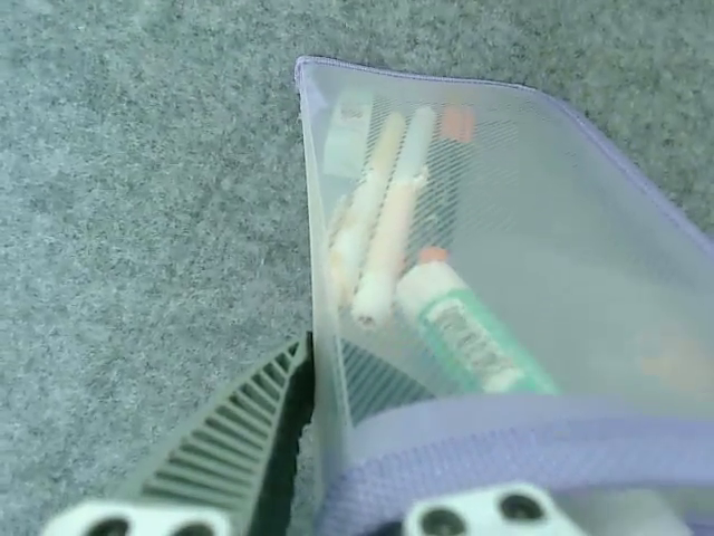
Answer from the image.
Q: The spot at (x=206, y=87) — depth? I need it in inches.
A: 9.1in
Q: The spot at (x=19, y=450) — depth? I need it in inches.
A: 9.5in
Q: The spot at (x=240, y=84) — depth? I need it in inches.
A: 9.2in
